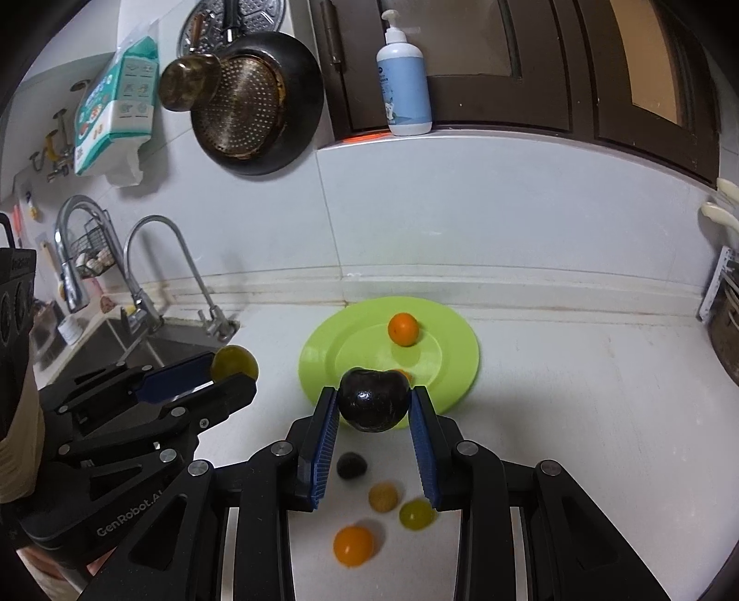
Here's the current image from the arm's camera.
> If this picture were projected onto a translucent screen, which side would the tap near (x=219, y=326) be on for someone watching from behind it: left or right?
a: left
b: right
b: right
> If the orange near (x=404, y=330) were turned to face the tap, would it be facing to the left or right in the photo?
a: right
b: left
b: left
